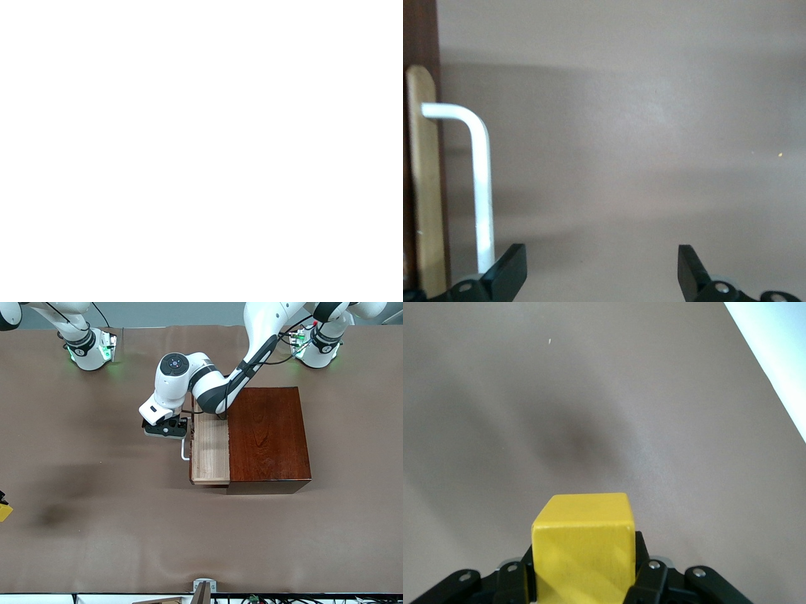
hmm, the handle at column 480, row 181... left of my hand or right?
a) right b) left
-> b) left
